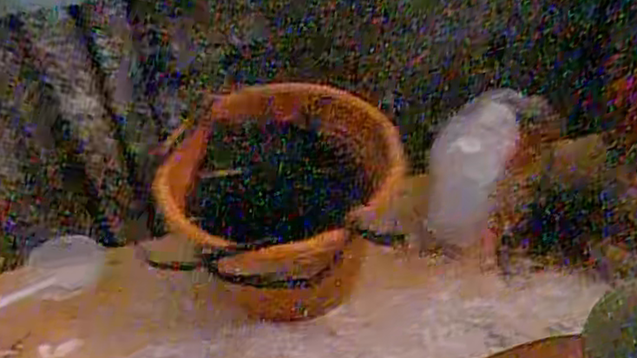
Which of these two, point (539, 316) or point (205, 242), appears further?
point (539, 316)

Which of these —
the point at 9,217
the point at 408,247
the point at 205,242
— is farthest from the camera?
the point at 408,247

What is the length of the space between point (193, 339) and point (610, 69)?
62.0 centimetres

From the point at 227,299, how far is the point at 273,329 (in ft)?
0.243

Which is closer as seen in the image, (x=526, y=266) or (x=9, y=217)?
(x=9, y=217)

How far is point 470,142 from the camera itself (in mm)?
868

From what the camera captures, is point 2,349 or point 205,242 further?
point 2,349

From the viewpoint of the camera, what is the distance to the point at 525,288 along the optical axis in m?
0.916

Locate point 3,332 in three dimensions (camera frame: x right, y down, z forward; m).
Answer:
(-0.406, 0.197, 0.879)

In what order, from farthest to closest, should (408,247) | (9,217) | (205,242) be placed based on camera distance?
(408,247) → (9,217) → (205,242)

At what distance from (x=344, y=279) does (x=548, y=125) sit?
1.091ft

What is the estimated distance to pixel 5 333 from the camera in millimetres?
878

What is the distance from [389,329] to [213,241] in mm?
267

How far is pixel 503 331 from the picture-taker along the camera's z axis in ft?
2.842

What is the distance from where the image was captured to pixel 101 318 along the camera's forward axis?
896 mm

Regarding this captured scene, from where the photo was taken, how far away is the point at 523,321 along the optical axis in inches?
34.63

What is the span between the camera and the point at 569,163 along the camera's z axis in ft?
3.004

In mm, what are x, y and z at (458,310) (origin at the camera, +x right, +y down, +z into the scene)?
(184, 173, 895)

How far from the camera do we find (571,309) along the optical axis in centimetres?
87.9

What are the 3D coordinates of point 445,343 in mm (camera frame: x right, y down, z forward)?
(160, 207, 859)

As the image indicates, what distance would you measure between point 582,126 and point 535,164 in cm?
7.7

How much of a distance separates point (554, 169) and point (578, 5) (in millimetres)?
233

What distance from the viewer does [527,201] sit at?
3.073 feet
